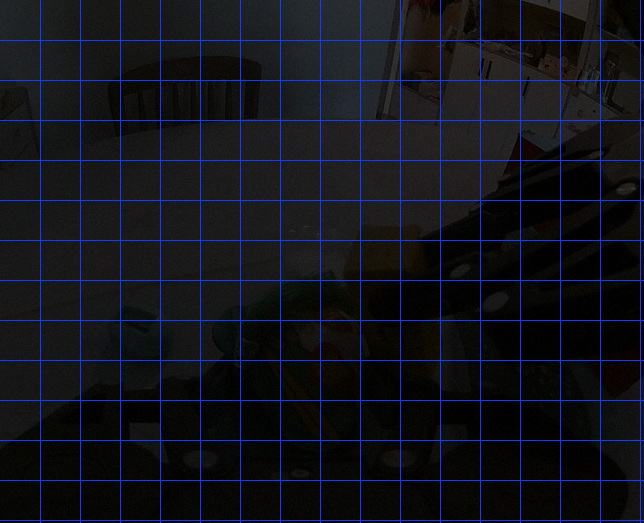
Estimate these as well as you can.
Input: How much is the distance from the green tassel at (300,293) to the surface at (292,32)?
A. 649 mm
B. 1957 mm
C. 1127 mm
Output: C
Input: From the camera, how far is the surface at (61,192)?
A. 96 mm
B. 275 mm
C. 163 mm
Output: B
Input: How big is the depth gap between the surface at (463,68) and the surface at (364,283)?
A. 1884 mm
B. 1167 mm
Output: A
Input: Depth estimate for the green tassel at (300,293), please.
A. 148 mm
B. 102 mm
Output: A
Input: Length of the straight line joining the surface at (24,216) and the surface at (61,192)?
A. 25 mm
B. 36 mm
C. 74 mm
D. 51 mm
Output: D
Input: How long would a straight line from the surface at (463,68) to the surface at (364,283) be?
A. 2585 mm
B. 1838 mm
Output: A
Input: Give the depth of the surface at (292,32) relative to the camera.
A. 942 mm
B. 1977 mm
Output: A
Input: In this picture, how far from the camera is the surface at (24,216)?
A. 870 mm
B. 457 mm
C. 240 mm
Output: C
